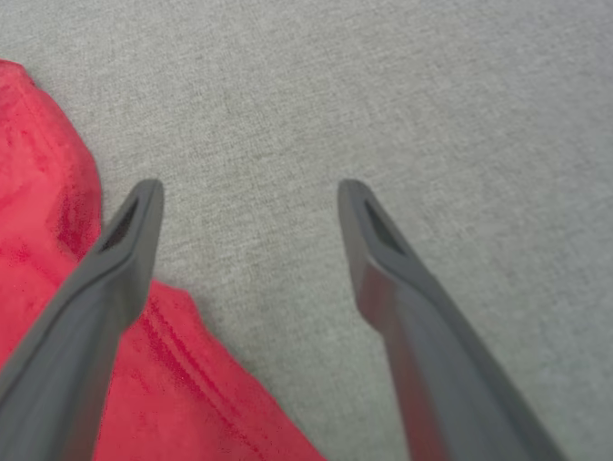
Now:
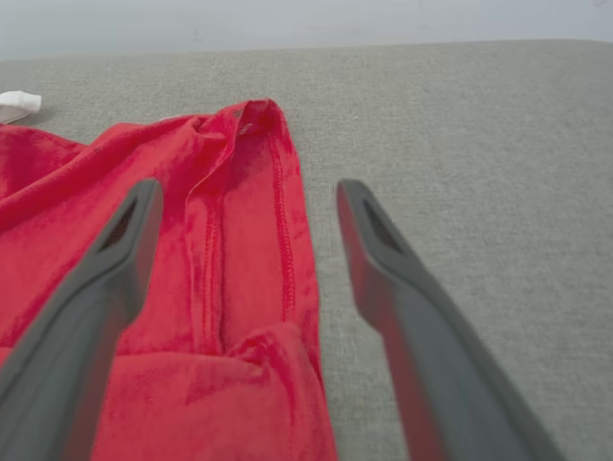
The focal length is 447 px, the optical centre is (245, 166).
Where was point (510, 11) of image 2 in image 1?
out of view
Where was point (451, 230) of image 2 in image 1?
[214, 9]
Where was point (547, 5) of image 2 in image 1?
out of view
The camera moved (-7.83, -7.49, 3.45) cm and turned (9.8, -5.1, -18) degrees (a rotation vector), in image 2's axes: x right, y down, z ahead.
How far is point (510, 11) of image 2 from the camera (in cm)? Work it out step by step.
In image 1: out of view, so can't triangulate
Depth ≈ 52.5 cm
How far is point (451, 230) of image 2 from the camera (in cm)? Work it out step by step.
In image 1: (214, 9)
Lens distortion: small
Corrected for the turn = (214, 9) rotated by (-9.8, 5.1, 18) degrees = (290, 94)
Parallax in x = 290 - 451 = -161 px
Pixels from centre = 290 - 245 = 45 px
Depth = (focal length * move right - pixels from centre * move ahead) / parallax = (447 * (-7.83) - 45 * 3.45) / (-161) = (-3500.01 - 155.25) / (-161) = -3655.26 / (-161) = 22.7 cm
